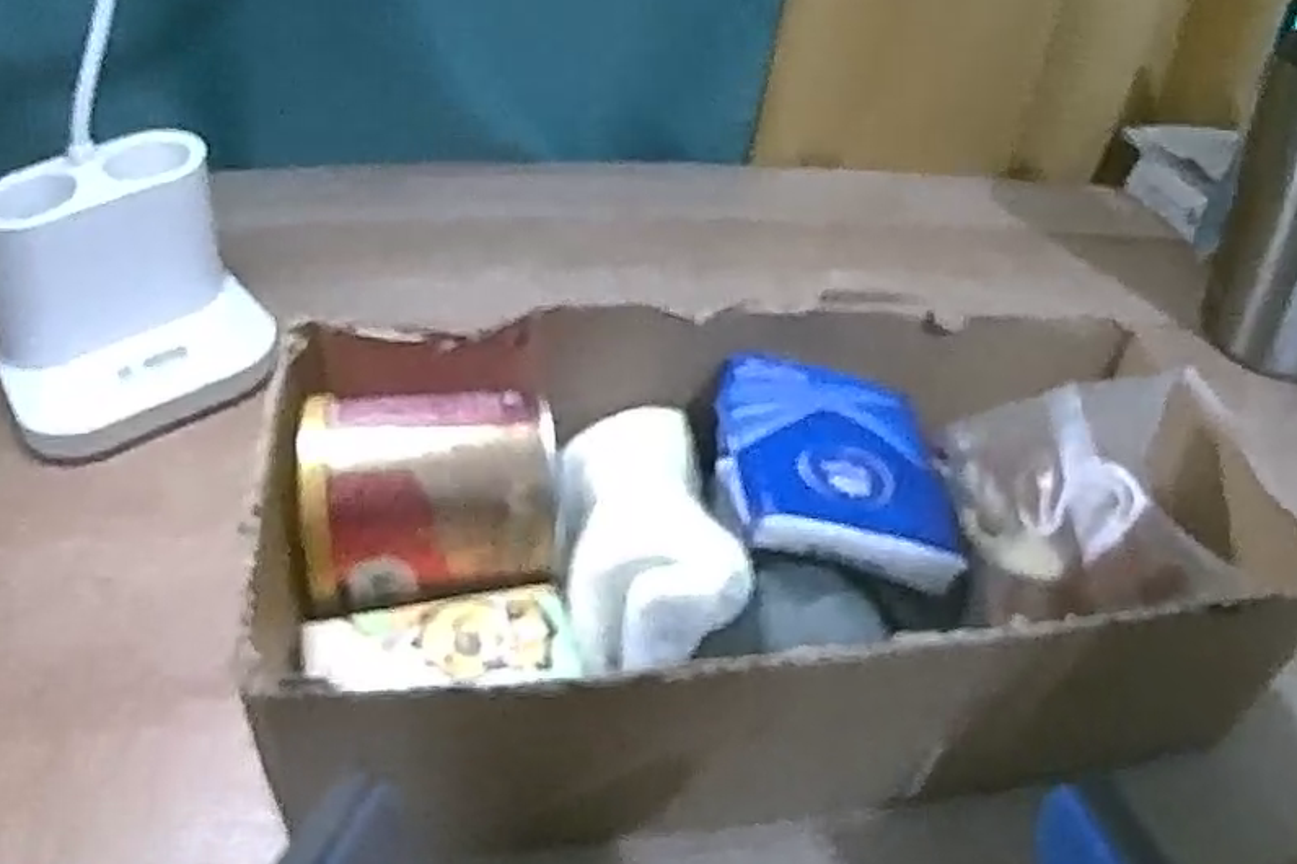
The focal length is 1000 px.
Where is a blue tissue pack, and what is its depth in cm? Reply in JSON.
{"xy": [823, 468], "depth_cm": 23.9}
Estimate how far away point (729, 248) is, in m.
0.452
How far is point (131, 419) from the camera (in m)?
0.291
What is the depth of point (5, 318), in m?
0.283
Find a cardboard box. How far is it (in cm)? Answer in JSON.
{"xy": [742, 740], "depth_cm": 19.5}
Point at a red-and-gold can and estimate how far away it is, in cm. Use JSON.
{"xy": [426, 489], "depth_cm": 22.2}
